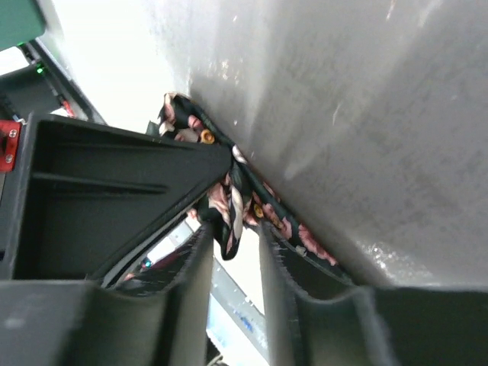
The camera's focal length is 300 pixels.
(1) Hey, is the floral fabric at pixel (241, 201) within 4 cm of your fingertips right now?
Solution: Yes
